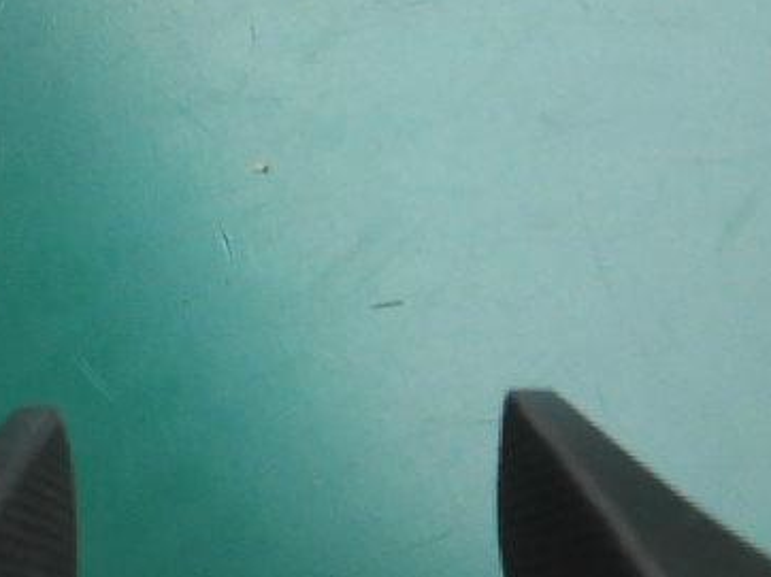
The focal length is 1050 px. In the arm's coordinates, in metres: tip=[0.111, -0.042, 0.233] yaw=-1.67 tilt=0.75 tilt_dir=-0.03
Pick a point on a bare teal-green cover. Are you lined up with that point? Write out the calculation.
Bare teal-green cover: pixel (450, 60)
Spot straight below the gripper: (329, 562)
Gap right in the image ≈ 0.045 m
Gap up in the image ≈ 0.144 m
Image right, in the arm's axes = (cos(yaw), sin(yaw)) = (cos(-1.67), sin(-1.67)) = (-0.099, -0.995)
Image up, in the arm's axes = (-sin(yaw), cos(yaw)) = (0.995, -0.099)
Move = gap right * image right + gap up * image up = 0.045 * (-0.099, -0.995) + 0.144 * (0.995, -0.099) = (0.139, -0.059) m
Goal = tip + move = (0.111, -0.042) + (0.139, -0.059) = (0.250, -0.101) m
Distance to move = sqrt(0.139^2 + (-0.059)^2) = 0.151 m
Lined up (within 0.02 m)? 0.151 >= 0.02, so no
